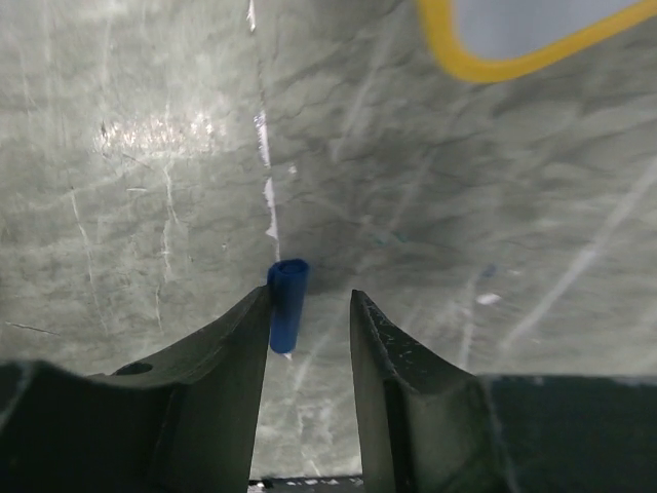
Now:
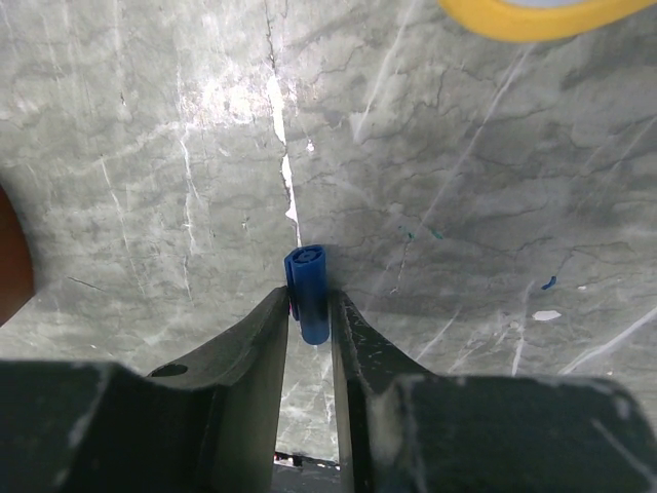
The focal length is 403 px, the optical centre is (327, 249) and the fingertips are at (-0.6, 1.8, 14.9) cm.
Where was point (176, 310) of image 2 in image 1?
[142, 343]
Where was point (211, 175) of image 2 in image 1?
[194, 200]
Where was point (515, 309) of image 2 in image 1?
[464, 297]
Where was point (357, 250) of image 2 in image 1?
[332, 259]
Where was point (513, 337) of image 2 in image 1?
[463, 321]
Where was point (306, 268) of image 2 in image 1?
[292, 279]
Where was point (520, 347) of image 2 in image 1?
[470, 330]
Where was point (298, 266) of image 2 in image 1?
[284, 276]
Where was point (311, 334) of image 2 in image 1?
[283, 343]
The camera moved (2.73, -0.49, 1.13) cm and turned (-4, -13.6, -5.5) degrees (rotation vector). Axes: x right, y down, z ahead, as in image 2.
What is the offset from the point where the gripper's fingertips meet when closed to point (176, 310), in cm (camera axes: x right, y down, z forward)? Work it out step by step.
Same point in image 1: (142, 343)
Lens distortion: small
With the camera's turn undone = (142, 343) rotated by (4, 13.6, 5.5) degrees = (244, 296)
Shift in x = 244 - 176 = 68 px
Pixels from centre = 244 - 327 = -83 px
Depth = (focal length · move right - pixels from centre · move ahead) / shift = (403 · 2.73 - (-83) · 1.13) / 68 = (1100.19 - (-93.79)) / 68 = 1193.98 / 68 = 17.6 cm
Right of the camera = (x - centre x) · depth / focal length = (176 - 327) · 17.6 / 403 = -6.6 cm
Down from the camera = (y - centre y) · depth / focal length = (310 - 249) · 17.6 / 403 = 2.7 cm
Offset = (right, down, depth) - fingertips = (-6.6, 2.7, 17.6) - (-0.6, 1.8, 14.9) = (-6.0, 0.9, 2.7) cm
Between the fingers? no
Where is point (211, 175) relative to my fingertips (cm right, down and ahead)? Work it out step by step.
Same point in image 1: (194, 200)
Lens distortion: small
With the camera's turn undone = (194, 200) rotated by (4, 13.6, 5.5) degrees = (299, 166)
Shift in x = 299 - 211 = 88 px
Pixels from centre = 299 - 327 = -28 px
Depth = (focal length · move right - pixels from centre · move ahead) / shift = (403 · 2.73 - (-28) · 1.13) / 88 = (1100.19 - (-31.64)) / 88 = 1131.83 / 88 = 12.9 cm
Right of the camera = (x - centre x) · depth / focal length = (211 - 327) · 12.9 / 403 = -3.7 cm
Down from the camera = (y - centre y) · depth / focal length = (175 - 249) · 12.9 / 403 = -2.4 cm
Offset = (right, down, depth) - fingertips = (-3.7, -2.4, 12.9) - (-0.6, 1.8, 14.9) = (-3.1, -4.2, -2.0) cm
Between the fingers? no
